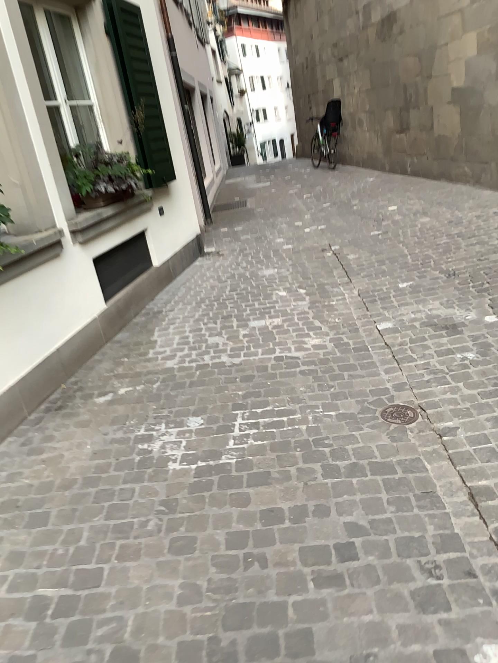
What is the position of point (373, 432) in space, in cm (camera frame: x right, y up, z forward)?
(57, -47, 251)

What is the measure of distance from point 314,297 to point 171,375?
1.50 metres

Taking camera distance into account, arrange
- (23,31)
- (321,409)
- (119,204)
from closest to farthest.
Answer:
(321,409) → (23,31) → (119,204)

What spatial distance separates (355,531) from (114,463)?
3.76ft

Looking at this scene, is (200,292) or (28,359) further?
(200,292)

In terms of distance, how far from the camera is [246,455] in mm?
2455

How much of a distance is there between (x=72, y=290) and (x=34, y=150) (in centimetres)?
89

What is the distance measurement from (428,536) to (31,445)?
6.26ft

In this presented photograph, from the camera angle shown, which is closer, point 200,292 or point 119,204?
point 119,204

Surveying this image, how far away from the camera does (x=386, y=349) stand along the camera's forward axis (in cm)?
328

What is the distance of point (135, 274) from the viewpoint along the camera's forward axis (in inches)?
184

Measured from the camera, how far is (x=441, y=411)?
2580 mm

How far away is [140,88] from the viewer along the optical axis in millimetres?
4840

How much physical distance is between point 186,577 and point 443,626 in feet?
2.66

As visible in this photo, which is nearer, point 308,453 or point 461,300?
point 308,453

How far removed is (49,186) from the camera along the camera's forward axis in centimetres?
345

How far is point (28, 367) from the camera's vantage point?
3.10 m

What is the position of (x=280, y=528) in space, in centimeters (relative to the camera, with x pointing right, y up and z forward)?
(11, -73, 200)

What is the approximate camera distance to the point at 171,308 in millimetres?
4527

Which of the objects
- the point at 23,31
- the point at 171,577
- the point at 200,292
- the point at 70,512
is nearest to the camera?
the point at 171,577

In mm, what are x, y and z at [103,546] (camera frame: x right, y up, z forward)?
(-537, -798, 2012)

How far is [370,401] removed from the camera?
276 centimetres

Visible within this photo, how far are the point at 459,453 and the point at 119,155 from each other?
3346mm
